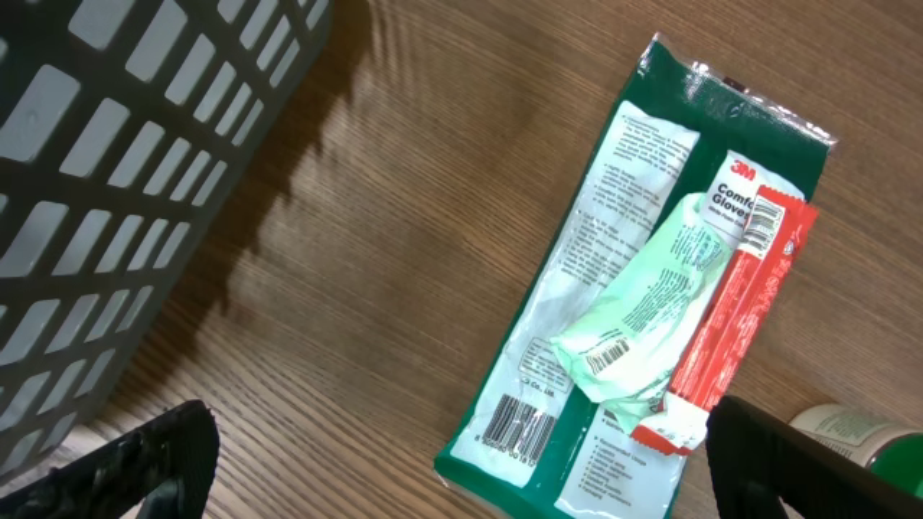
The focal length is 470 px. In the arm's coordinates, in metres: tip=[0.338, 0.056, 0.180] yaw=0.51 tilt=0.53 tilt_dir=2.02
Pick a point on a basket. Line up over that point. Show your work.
Basket: at (117, 172)
Spot straight below the gripper: (450, 339)
Error right in the image ≈ -0.130 m
Error up in the image ≈ 0.073 m
Image right, in the arm's axes = (cos(yaw), sin(yaw)) = (cos(0.51), sin(0.51)) = (0.873, 0.488)
Image up, in the arm's axes = (-sin(yaw), cos(yaw)) = (-0.488, 0.873)
Move = error right × image right + error up × image up = -0.130 × (0.873, 0.488) + 0.073 × (-0.488, 0.873) = (-0.149, 0.000) m
Goal = tip + move = (0.338, 0.056) + (-0.149, 0.000) = (0.189, 0.056) m
Length of the move = √((-0.149)² + 0.000²) = 0.149 m
Lined up before moving (within 0.02 m)? 0.149 ≥ 0.02, so no
